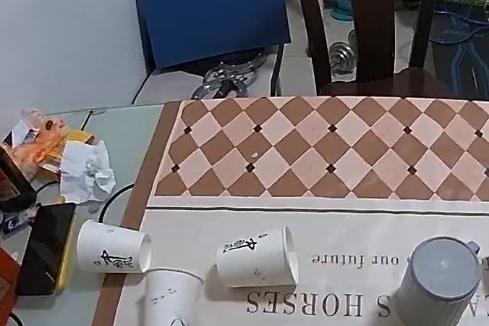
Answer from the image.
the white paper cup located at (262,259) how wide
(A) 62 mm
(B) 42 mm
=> A
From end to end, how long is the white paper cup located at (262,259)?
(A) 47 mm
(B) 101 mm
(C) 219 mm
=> B
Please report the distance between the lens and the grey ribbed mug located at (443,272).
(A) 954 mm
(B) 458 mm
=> B
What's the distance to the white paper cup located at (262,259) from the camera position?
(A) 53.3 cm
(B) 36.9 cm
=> A
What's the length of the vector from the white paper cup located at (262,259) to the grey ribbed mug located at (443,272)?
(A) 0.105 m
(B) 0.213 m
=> B
